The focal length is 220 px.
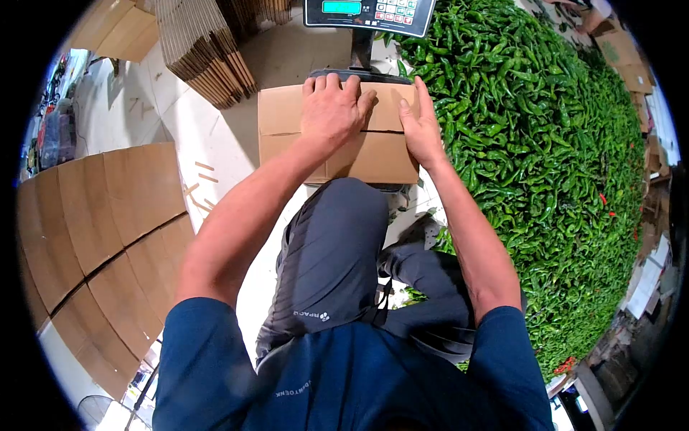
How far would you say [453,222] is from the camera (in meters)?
0.330

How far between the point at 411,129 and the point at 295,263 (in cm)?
28.3

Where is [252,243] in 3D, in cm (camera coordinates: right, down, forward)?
(-11.1, 3.0, 23.2)

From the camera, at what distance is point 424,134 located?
32.0 centimetres

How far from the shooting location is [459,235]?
0.324 meters

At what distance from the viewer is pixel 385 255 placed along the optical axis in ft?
2.340

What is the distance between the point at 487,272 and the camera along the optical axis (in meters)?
0.283

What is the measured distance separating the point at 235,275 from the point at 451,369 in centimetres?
28.0

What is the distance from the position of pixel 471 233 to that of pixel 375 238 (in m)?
0.152

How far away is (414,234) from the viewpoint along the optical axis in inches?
27.52

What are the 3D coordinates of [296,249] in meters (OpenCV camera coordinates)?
(-0.086, 0.051, 0.340)

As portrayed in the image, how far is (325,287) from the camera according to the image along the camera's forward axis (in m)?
0.329

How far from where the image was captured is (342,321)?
0.347 metres

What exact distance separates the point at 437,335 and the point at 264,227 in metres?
0.377

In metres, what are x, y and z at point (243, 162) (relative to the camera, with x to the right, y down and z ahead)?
(-0.362, -0.185, 0.663)

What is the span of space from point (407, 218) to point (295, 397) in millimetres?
659

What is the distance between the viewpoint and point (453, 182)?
0.319 m
